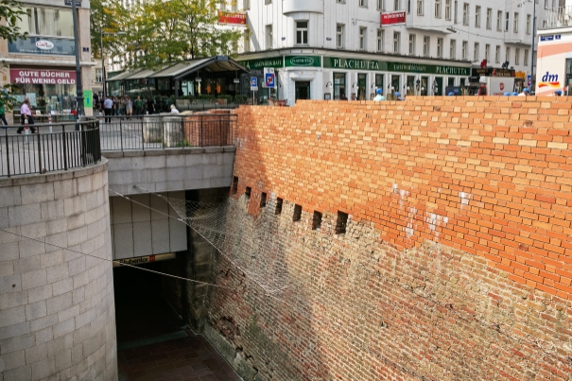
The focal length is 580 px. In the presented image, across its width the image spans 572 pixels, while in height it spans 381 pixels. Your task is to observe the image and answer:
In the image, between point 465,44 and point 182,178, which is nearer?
point 182,178

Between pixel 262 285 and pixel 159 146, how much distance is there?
503cm

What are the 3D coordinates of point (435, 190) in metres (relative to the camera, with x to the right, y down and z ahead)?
(2.21, 0.00, 8.44)

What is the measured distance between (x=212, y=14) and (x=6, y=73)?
527 inches

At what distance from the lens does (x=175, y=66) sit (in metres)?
31.2

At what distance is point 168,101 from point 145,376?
1690cm

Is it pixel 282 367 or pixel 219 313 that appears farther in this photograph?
pixel 219 313

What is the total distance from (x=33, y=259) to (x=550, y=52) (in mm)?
20651

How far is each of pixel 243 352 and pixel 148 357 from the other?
289 cm

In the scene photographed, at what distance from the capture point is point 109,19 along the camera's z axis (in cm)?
4399

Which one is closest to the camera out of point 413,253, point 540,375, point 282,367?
point 540,375

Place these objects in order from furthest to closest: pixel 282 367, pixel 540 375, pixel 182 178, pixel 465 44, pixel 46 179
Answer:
pixel 465 44 > pixel 182 178 > pixel 282 367 > pixel 46 179 > pixel 540 375

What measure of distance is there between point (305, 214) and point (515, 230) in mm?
5369

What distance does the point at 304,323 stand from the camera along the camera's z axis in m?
11.7

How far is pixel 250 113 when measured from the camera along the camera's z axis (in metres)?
14.7

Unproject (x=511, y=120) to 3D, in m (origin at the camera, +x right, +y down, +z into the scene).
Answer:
(2.90, -0.90, 7.27)

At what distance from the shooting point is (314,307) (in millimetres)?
11426

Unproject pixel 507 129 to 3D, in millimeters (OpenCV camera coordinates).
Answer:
(2858, -782, 7323)

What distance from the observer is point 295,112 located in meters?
12.4

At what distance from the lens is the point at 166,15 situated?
3455 cm

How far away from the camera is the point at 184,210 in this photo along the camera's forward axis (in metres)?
16.8

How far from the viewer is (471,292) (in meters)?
7.84
